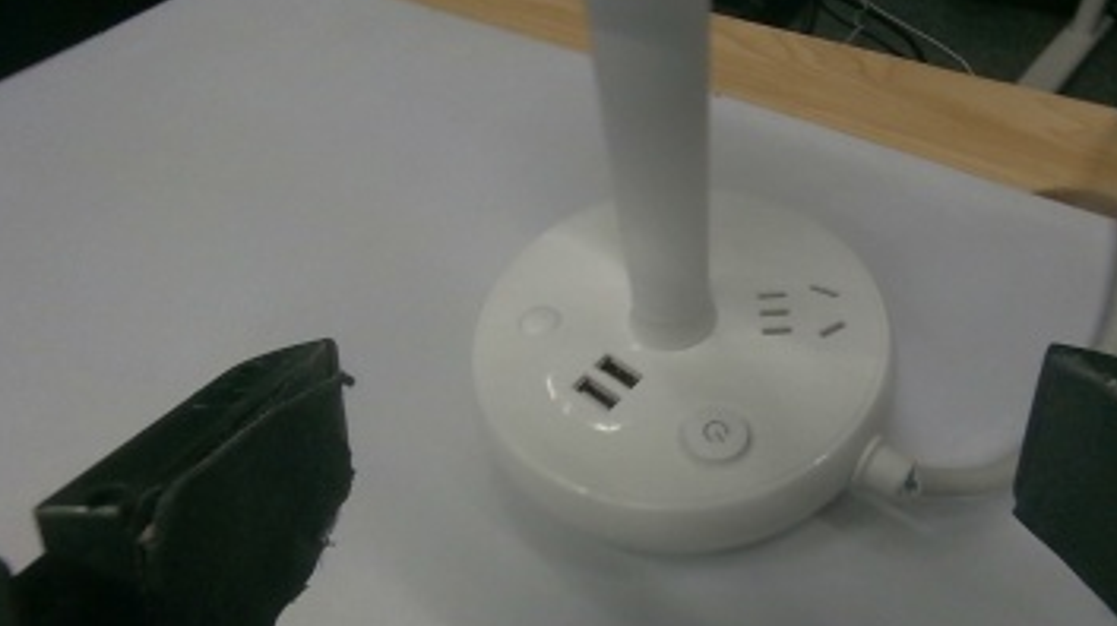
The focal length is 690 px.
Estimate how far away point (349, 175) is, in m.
0.308
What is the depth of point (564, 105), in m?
0.321
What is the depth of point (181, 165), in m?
0.330
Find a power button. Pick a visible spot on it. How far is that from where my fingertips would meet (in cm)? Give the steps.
Where the fingertips would meet: at (663, 381), depth ≈ 11.2 cm
Power button: at (716, 431), depth ≈ 16.6 cm
Ahead = object depth − fingertip depth = 16.6 − 11.2 = 5.4 cm
Right of the fingertips ≈ 1.7 cm
Down from the fingertips ≈ 1.6 cm
Total distance = √(ahead² + right² + down²) = √(5.4² + 1.7² + 1.6²) = 5.9 cm
